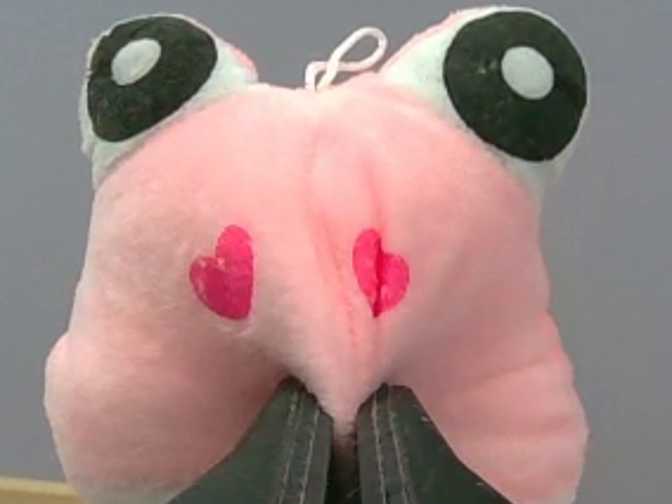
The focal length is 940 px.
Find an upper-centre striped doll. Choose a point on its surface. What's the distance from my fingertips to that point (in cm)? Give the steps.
Where the fingertips would meet: pixel (329, 388), depth: about 14.9 cm
Upper-centre striped doll: pixel (334, 233), depth: about 13.5 cm
Ahead = object depth - fingertip depth = 13.5 - 14.9 = -1.4 cm
Right of the fingertips: about 0.1 cm
Down from the fingertips: about -2.4 cm
Distance = sqrt(ahead^2 + right^2 + down^2) = sqrt((-1.4)^2 + 0.1^2 + (-2.4)^2) = 2.8 cm
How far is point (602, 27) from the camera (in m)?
0.391
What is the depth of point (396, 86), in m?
0.153
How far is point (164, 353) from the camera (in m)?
0.139
